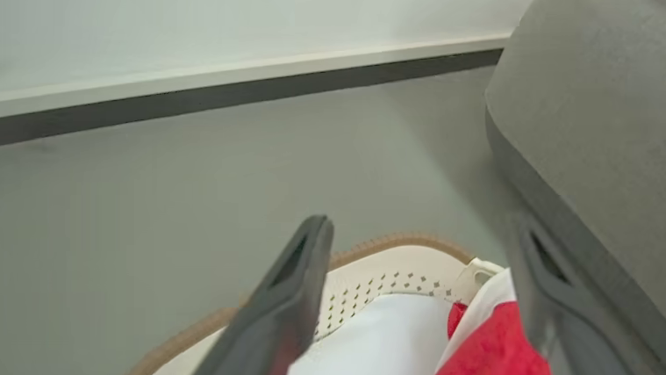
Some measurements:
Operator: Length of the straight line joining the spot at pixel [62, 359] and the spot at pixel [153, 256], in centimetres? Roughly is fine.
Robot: 12 cm.
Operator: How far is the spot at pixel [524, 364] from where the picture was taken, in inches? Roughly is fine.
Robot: 11 in.
